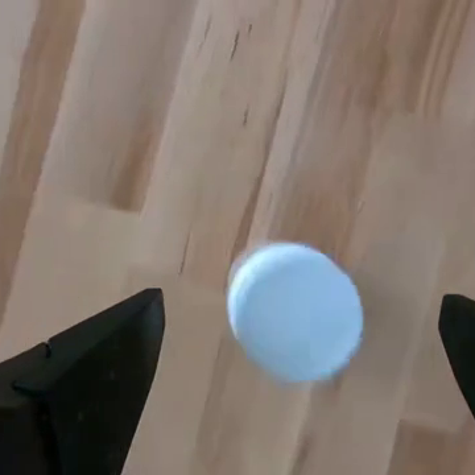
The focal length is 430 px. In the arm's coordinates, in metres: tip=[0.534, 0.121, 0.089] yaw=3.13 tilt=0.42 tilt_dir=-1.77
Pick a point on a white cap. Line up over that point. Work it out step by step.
White cap: at (292, 294)
Where the gripper would land: (305, 312)
Error right in the picture ~ -0.004 m
Error up in the picture ~ 0.005 m
Picture right, in the arm's axes = (cos(yaw), sin(yaw)) = (cos(3.13), sin(3.13)) = (-1.000, 0.012)
Picture up, in the arm's axes = (-sin(yaw), cos(yaw)) = (-0.012, -1.000)
Move = error right * picture right + error up * picture up = -0.004 * (-1.000, 0.012) + 0.005 * (-0.012, -1.000) = (0.004, -0.005) m
Goal = tip + move = (0.534, 0.121) + (0.004, -0.005) = (0.538, 0.116) m
Length of the move = sqrt(0.004**2 + (-0.005)**2) = 0.006 m
Lined up before moving (within 0.02 m)? 0.006 < 0.02, so yes
